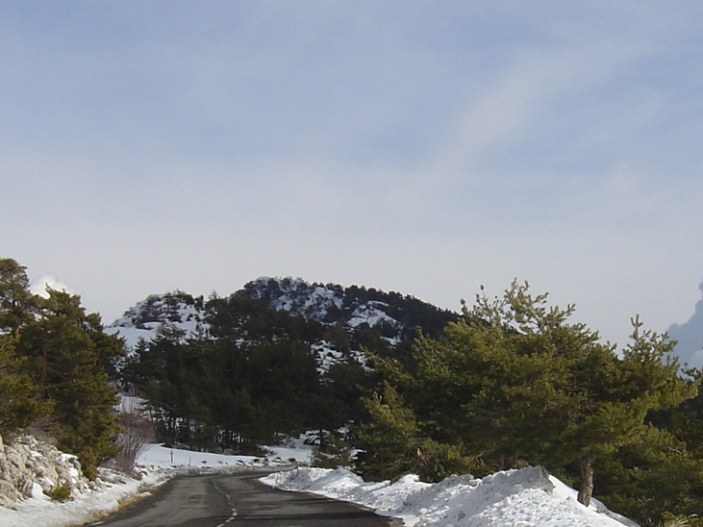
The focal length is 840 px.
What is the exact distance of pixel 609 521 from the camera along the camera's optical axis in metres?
14.0

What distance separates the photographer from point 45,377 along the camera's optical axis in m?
39.7

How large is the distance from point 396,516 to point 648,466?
789 cm

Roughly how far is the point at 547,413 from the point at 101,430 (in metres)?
27.8

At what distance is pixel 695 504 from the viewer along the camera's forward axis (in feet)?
79.0

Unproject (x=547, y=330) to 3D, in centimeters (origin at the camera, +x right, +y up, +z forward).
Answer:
(508, -175, 2128)

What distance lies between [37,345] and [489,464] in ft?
71.0

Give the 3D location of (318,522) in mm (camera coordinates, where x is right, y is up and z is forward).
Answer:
(-871, -7100, 22493)

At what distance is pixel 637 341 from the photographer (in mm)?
18937

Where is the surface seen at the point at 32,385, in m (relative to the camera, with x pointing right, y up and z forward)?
(-10.28, -4.09, 28.36)

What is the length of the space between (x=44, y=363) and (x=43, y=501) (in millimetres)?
12627

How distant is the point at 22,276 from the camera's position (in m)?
44.9

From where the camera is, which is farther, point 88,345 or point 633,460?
point 88,345

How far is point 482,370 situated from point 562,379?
2810 millimetres

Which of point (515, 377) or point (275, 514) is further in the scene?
point (275, 514)

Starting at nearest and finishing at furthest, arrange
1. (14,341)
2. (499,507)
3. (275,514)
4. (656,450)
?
(499,507) < (656,450) < (275,514) < (14,341)

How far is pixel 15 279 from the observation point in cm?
4383

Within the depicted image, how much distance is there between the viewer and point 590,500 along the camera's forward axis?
18.6m

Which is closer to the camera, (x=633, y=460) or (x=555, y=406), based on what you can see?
(x=555, y=406)

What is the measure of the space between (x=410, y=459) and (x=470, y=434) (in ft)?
54.7

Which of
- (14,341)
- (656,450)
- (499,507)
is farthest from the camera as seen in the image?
(14,341)

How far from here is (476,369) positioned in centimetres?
2134

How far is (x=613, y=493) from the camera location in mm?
27259
